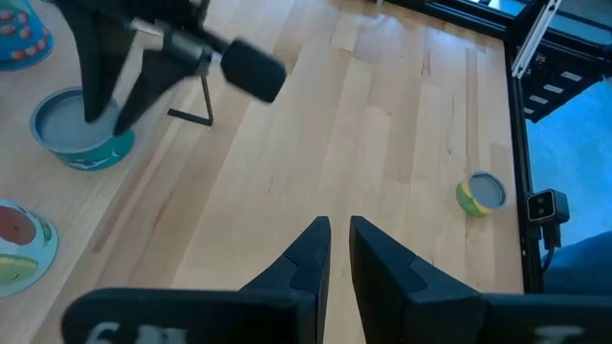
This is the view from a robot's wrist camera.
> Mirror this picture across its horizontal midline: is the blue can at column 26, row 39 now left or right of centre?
left
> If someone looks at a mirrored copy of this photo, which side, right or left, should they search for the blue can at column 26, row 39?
right
